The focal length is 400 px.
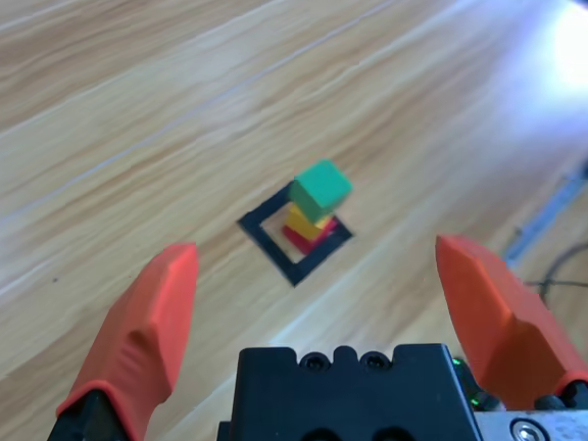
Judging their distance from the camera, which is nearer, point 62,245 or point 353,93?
point 62,245

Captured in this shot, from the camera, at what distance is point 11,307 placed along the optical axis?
0.395 metres

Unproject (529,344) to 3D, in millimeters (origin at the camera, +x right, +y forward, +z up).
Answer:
(54, 91, -29)

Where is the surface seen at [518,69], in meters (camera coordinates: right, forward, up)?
(0.368, 0.662, 0.248)

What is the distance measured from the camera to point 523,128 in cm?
61.1

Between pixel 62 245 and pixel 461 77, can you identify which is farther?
pixel 461 77

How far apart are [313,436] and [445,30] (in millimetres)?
742

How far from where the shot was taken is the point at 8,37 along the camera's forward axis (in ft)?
1.715

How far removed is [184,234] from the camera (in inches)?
17.95

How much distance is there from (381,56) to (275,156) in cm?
25.4

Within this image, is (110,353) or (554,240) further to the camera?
(554,240)

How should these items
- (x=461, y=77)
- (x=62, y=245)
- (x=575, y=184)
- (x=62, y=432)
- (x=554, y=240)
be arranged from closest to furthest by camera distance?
(x=62, y=432) → (x=62, y=245) → (x=554, y=240) → (x=575, y=184) → (x=461, y=77)

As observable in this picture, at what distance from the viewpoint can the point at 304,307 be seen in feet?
1.459

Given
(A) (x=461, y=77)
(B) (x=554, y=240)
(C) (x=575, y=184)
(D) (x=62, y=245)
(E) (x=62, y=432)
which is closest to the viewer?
(E) (x=62, y=432)

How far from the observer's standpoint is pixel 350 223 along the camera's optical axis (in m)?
0.497

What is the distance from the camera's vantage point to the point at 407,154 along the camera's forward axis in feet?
1.817

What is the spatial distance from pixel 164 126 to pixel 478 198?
424 mm

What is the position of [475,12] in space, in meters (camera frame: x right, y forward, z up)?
(0.315, 0.701, 0.361)

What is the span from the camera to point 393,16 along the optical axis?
0.661m

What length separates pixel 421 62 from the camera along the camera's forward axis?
630 millimetres

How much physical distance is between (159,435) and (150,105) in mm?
384

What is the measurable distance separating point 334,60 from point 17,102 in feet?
1.385

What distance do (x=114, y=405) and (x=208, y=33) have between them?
1.953 feet
